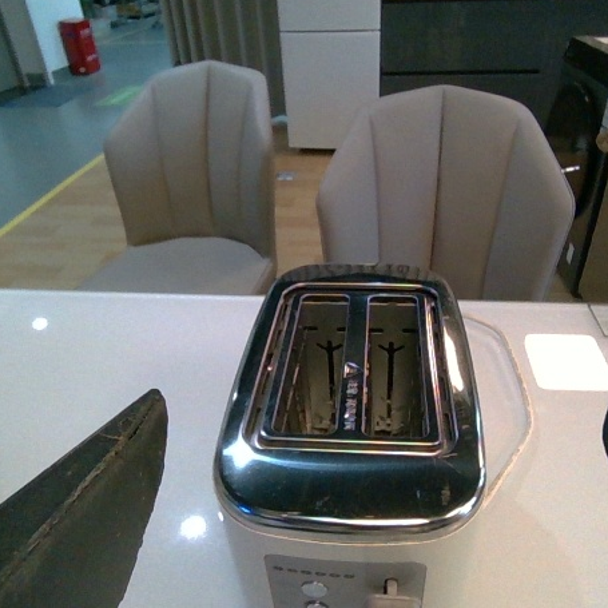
Q: If the end effector wanted to touch the toaster seen at 348,421, how should it shift along each of its own axes (cm)? Just the number. Positive means right and down and forward.
A: -0.4, 15.3, 15.8
